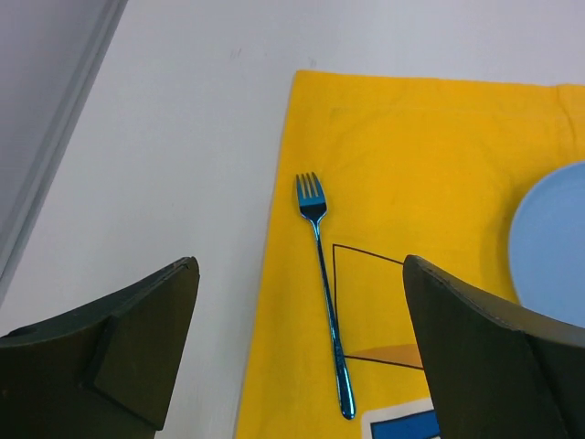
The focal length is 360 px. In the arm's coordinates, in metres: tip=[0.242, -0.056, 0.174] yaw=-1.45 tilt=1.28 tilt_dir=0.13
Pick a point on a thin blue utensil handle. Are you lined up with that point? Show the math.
Thin blue utensil handle: at (344, 384)
Spot straight below the gripper: (309, 320)
Offset right in the picture ≈ 0.025 m
Offset up in the picture ≈ -0.048 m
Picture right, in the arm's axes = (cos(yaw), sin(yaw)) = (cos(-1.45), sin(-1.45)) = (0.121, -0.993)
Picture up, in the arm's axes = (-sin(yaw), cos(yaw)) = (0.993, 0.121)
Move = offset right * picture right + offset up * picture up = 0.025 * (0.121, -0.993) + (-0.048) * (0.993, 0.121) = (-0.045, -0.031) m
Goal = tip + move = (0.242, -0.056) + (-0.045, -0.031) = (0.197, -0.087) m
Distance to move = sqrt((-0.045)^2 + (-0.031)^2) = 0.055 m
Lined up (within 0.02 m)? 0.055 >= 0.02, so no
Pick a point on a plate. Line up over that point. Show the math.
Plate: at (547, 232)
Spot straight below the gripper: (309, 320)
Offset right in the picture ≈ 0.203 m
Offset up in the picture ≈ 0.068 m
Picture right, in the arm's axes = (cos(yaw), sin(yaw)) = (cos(-1.45), sin(-1.45)) = (0.121, -0.993)
Picture up, in the arm's axes = (-sin(yaw), cos(yaw)) = (0.993, 0.121)
Move = offset right * picture right + offset up * picture up = 0.203 * (0.121, -0.993) + 0.068 * (0.993, 0.121) = (0.092, -0.193) m
Goal = tip + move = (0.242, -0.056) + (0.092, -0.193) = (0.334, -0.249) m
Distance to move = sqrt(0.092^2 + (-0.193)^2) = 0.214 m
Already lined up (within 0.02 m)? 0.214 >= 0.02, so no
